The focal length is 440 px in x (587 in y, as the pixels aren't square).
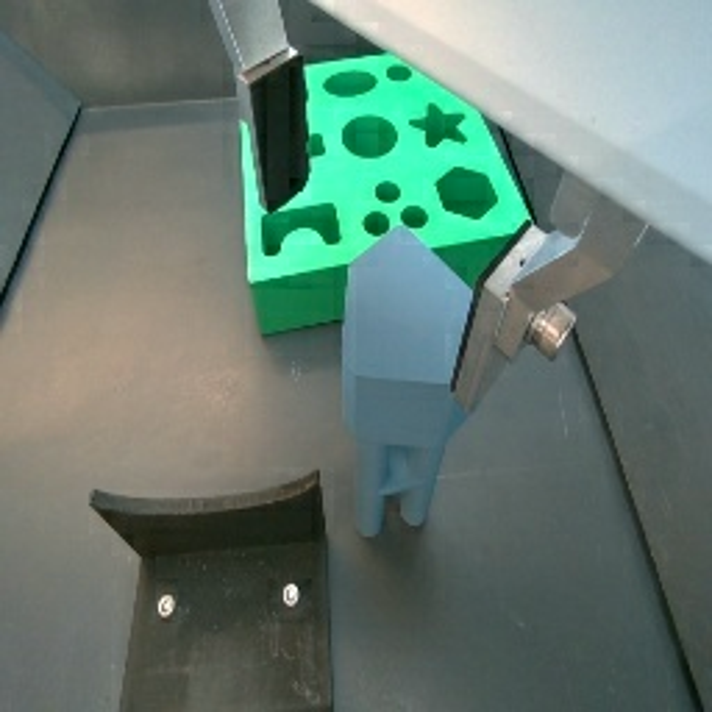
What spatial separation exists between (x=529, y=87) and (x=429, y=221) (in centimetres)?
29.1

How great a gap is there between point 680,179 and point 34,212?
530mm

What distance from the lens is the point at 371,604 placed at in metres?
0.269

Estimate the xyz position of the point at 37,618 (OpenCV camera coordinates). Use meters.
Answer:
(-0.193, 0.123, 0.267)

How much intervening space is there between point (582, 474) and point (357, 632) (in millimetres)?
178

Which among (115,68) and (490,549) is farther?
(115,68)

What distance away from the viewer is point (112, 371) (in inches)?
13.78

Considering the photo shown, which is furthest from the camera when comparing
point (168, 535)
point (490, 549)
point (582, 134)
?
point (490, 549)

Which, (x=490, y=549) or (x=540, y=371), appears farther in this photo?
(x=540, y=371)

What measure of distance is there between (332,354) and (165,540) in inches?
6.29

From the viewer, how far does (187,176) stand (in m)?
0.460

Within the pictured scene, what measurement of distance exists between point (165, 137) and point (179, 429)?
0.967ft

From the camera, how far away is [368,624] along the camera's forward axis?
264 mm

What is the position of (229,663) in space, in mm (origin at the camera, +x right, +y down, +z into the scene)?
(-69, 134, 249)

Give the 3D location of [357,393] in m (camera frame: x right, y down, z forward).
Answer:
(0.004, 0.011, 0.173)

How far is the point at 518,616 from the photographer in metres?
0.265

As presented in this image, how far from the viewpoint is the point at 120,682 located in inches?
9.87

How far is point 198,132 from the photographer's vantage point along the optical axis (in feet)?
1.627

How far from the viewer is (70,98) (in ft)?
1.680

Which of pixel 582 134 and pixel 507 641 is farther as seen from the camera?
pixel 507 641

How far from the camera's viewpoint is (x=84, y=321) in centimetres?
37.3

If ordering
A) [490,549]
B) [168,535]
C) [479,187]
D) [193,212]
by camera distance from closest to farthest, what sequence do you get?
1. [168,535]
2. [490,549]
3. [479,187]
4. [193,212]

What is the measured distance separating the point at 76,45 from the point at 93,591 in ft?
1.509
